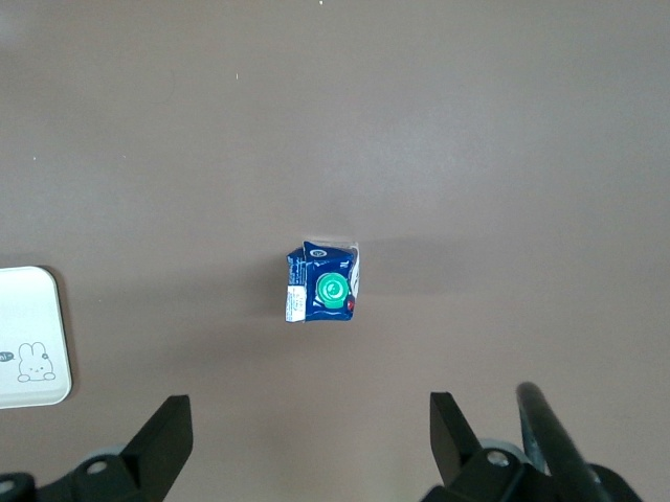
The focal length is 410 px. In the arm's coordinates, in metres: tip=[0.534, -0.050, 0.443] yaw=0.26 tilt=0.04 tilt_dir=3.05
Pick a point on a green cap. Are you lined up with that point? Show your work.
Green cap: at (331, 284)
Where the gripper would land: (334, 287)
Gap right in the image ≈ -0.003 m
Gap up in the image ≈ 0.003 m
Image right, in the arm's axes = (cos(yaw), sin(yaw)) = (cos(0.26), sin(0.26)) = (0.966, 0.257)
Image up, in the arm's axes = (-sin(yaw), cos(yaw)) = (-0.257, 0.966)
Move = gap right · image right + gap up · image up = -0.003 · (0.966, 0.257) + 0.003 · (-0.257, 0.966) = (-0.004, 0.002) m
Goal = tip + move = (0.534, -0.050) + (-0.004, 0.002) = (0.530, -0.048) m
Distance to move = √((-0.004)² + 0.002²) = 0.004 m
Lined up (within 0.02 m)? 0.004 < 0.02, so yes
